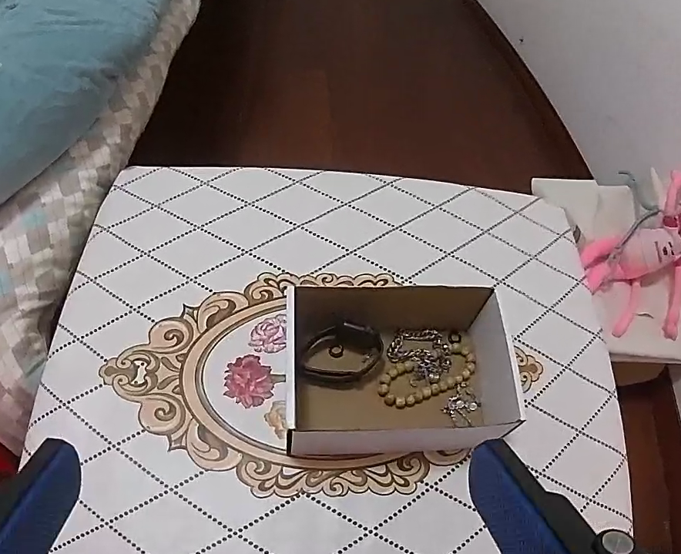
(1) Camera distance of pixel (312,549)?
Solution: 317 mm
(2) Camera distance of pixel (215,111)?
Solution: 1293 mm
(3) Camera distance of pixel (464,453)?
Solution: 375 mm
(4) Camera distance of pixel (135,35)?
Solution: 570 mm
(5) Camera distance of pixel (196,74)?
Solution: 1409 mm
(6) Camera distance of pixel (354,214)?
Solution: 512 mm
